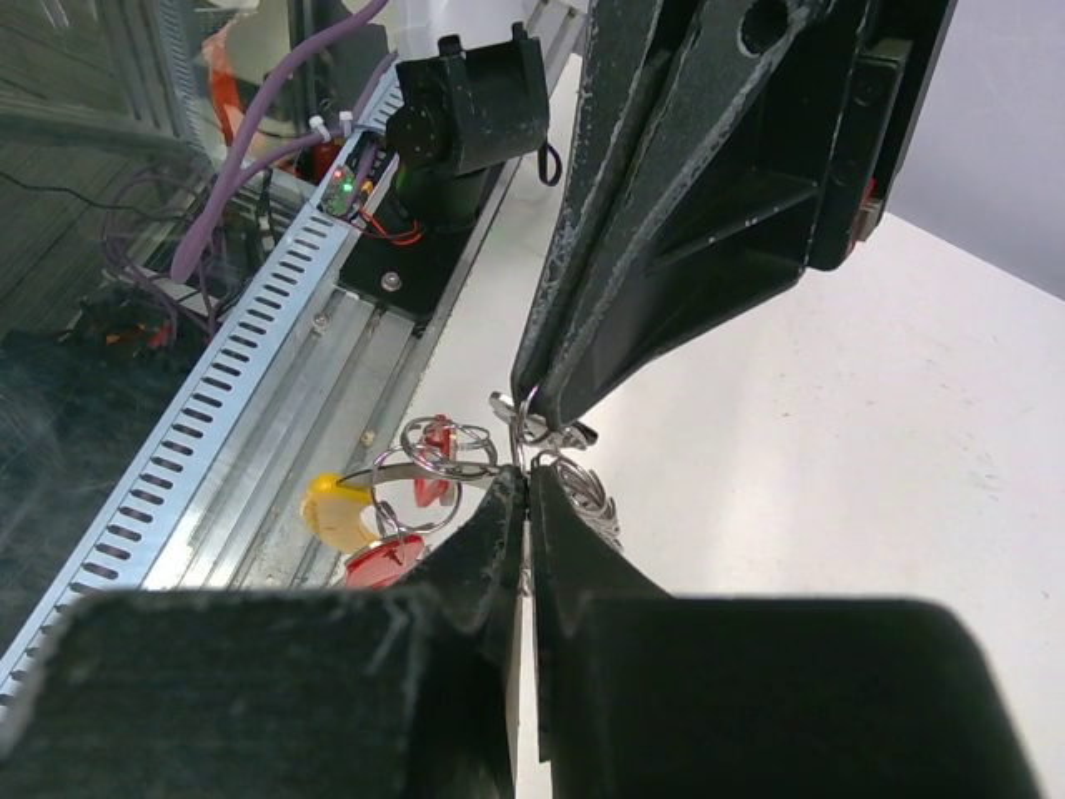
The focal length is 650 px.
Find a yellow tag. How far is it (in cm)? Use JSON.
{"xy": [335, 506], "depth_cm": 16.1}
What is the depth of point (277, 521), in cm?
37.3
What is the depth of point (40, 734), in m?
0.03
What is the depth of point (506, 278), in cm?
48.7
